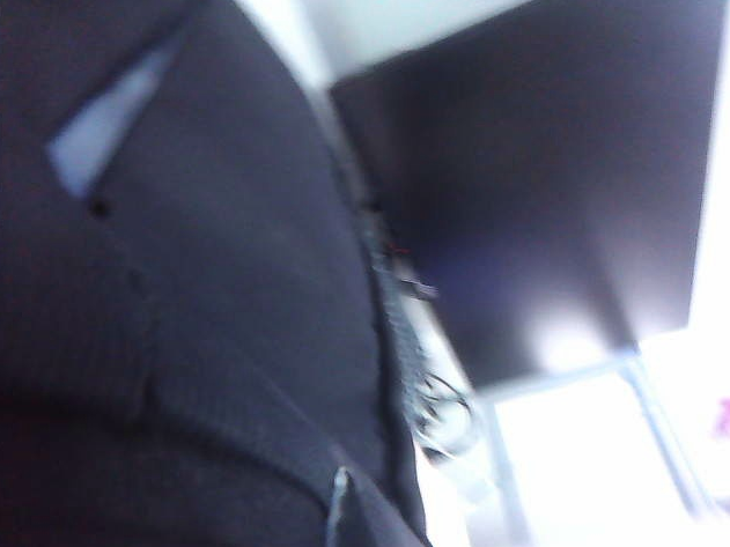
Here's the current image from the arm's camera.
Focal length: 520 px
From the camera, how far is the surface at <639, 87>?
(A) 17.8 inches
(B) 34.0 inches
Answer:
A
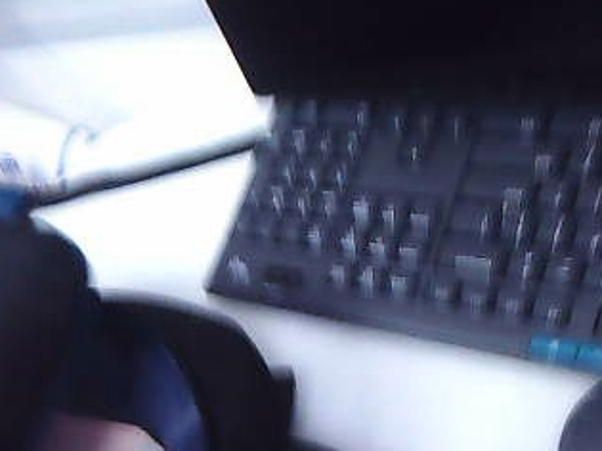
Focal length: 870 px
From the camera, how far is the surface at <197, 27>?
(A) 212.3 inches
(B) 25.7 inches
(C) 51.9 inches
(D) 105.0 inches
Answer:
B
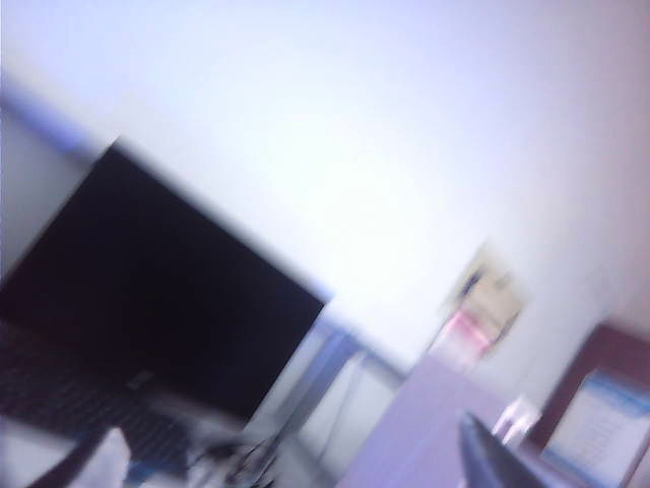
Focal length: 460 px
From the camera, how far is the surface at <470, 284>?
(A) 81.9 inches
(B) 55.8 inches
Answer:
B
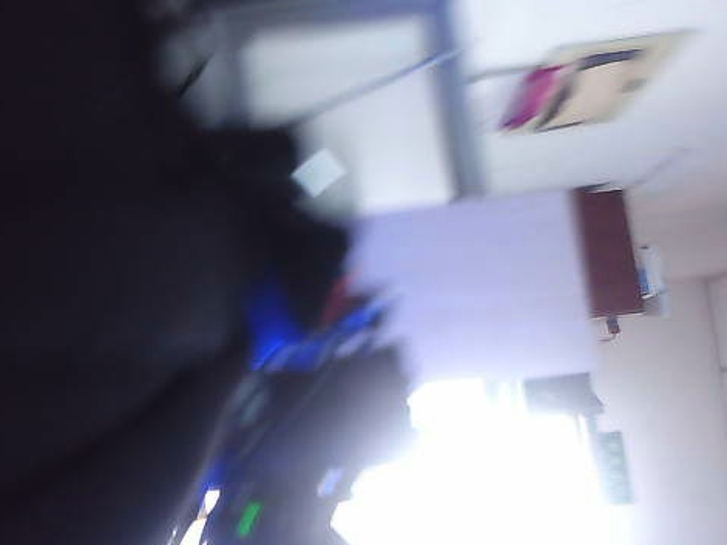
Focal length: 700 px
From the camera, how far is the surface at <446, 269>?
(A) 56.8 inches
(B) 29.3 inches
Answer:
B
